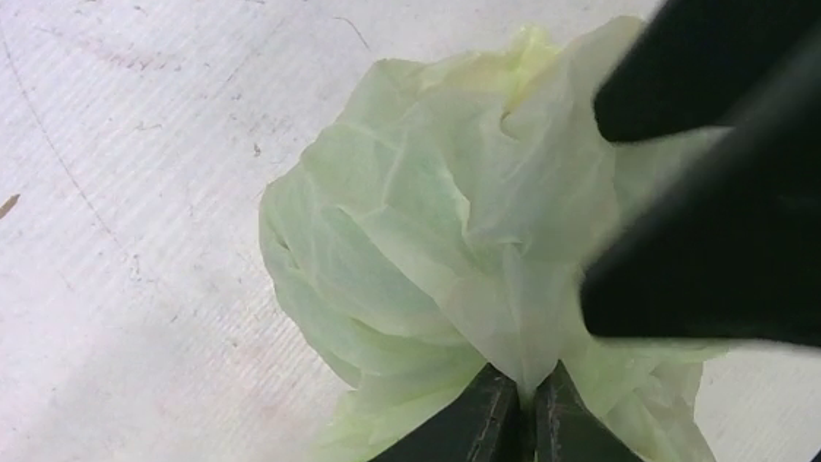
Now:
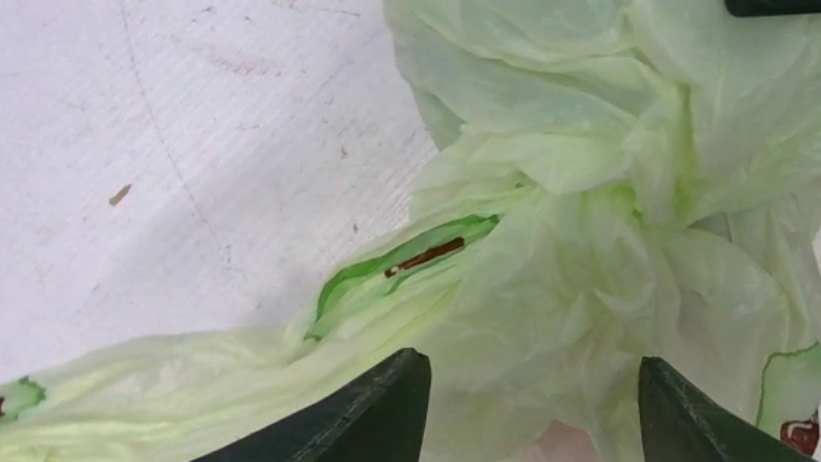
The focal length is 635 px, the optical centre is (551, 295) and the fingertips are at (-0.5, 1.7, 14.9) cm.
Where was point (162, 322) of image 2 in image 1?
[68, 342]
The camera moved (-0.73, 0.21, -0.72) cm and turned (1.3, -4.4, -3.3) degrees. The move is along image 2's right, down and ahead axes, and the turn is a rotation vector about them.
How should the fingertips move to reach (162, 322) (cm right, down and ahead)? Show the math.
Same point in image 1: (68, 342)
Lens distortion: too large to triangulate
Depth ≈ 28.4 cm
Right of the camera ≈ -17.6 cm
Down from the camera ≈ 1.2 cm
Offset = (right, down, depth) − fingertips = (-17.6, 1.2, 28.4) − (-0.5, 1.7, 14.9) = (-17.1, -0.5, 13.5) cm
Between the fingers? no
